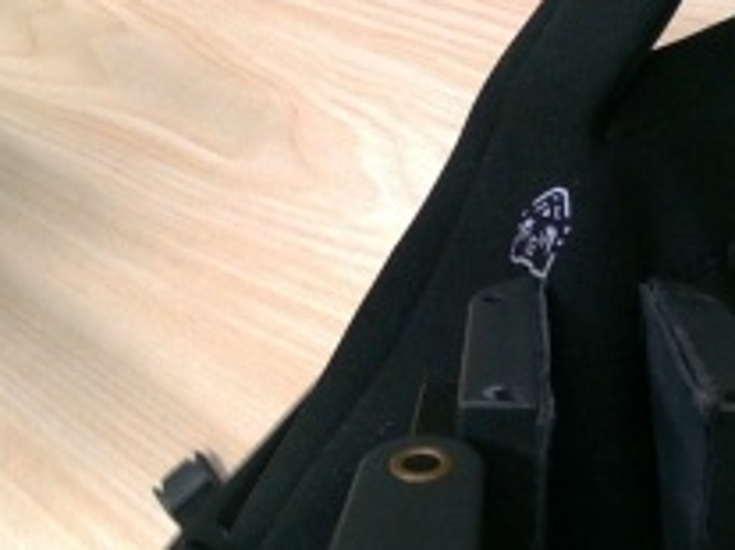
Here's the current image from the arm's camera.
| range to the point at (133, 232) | 24.6 centimetres |
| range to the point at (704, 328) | 8.0 centimetres |
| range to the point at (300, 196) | 22.8 centimetres |
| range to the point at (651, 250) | 10.0 centimetres |
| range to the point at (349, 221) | 21.6 centimetres |
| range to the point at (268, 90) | 25.5 centimetres |
